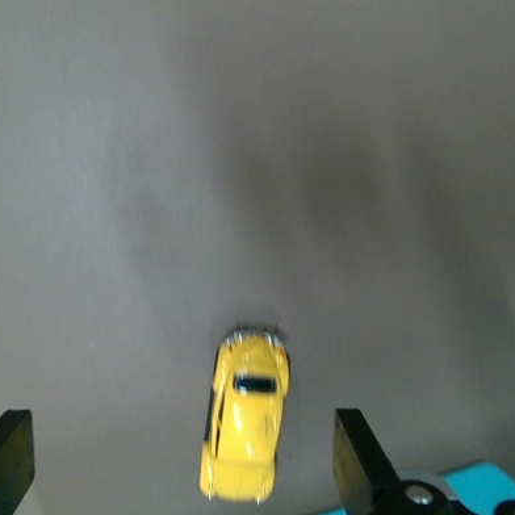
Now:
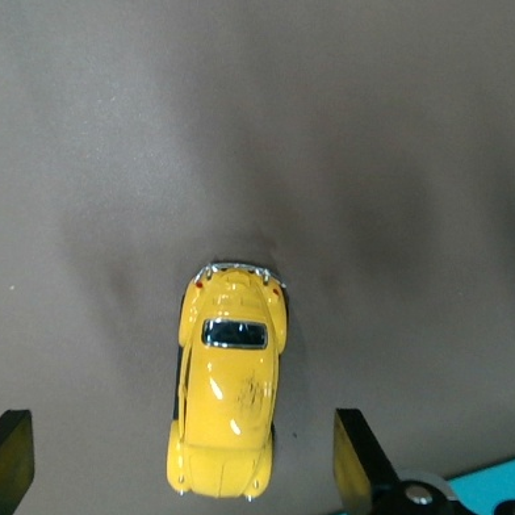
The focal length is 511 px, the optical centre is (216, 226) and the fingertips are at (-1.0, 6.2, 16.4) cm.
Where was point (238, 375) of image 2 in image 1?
[255, 413]
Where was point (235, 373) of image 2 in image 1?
[253, 412]
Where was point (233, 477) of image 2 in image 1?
[247, 485]
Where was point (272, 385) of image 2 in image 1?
[278, 420]
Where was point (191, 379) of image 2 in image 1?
[224, 414]
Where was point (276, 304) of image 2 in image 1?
[282, 363]
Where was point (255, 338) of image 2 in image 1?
[268, 387]
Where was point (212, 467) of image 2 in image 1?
[233, 477]
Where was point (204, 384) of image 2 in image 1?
[231, 418]
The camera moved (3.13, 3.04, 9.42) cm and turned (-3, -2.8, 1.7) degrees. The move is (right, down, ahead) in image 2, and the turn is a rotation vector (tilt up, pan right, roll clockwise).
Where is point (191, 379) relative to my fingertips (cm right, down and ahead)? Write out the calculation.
Same point in image 1: (224, 414)
Lens distortion: small
Without the rotation = (224, 414) rotated by (3, 2.8, -1.7) degrees = (254, 384)
Disparity in x = 254 - 191 = 63 px
Pixels from centre = 254 - 216 = 38 px
Depth = (focal length * move right - pixels from centre * move ahead) / disparity = (511 * 3.13 - 38 * 9.42) / 63 = (1599.43 - 357.96) / 63 = 1241.47 / 63 = 19.7 cm
Right of the camera = (x - centre x) * depth / focal length = (191 - 216) * 19.7 / 511 = -1.0 cm
Down from the camera = (y - centre y) * depth / focal length = (379 - 226) * 19.7 / 511 = 5.9 cm
Offset = (right, down, depth) - fingertips = (-1.0, 5.9, 19.7) - (-1.0, 6.2, 16.4) = (0.0, -0.3, 3.3) cm
Is that point where the fingertips would close? no
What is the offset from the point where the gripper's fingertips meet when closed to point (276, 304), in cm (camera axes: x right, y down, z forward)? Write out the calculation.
Same point in image 1: (282, 363)
Lens distortion: small
Without the rotation = (282, 363) rotated by (3, 2.8, -1.7) degrees = (310, 333)
Disparity in x = 310 - 276 = 34 px
Pixels from centre = 310 - 216 = 94 px
Depth = (focal length * move right - pixels from centre * move ahead) / disparity = (511 * 3.13 - 94 * 9.42) / 34 = (1599.43 - 885.48) / 34 = 713.95 / 34 = 21.0 cm
Right of the camera = (x - centre x) * depth / focal length = (276 - 216) * 21.0 / 511 = 2.5 cm
Down from the camera = (y - centre y) * depth / focal length = (304 - 226) * 21.0 / 511 = 3.2 cm
Offset = (right, down, depth) - fingertips = (2.5, 3.2, 21.0) - (-1.0, 6.2, 16.4) = (3.5, -3.0, 4.6) cm
Is that point where the fingertips would close? no
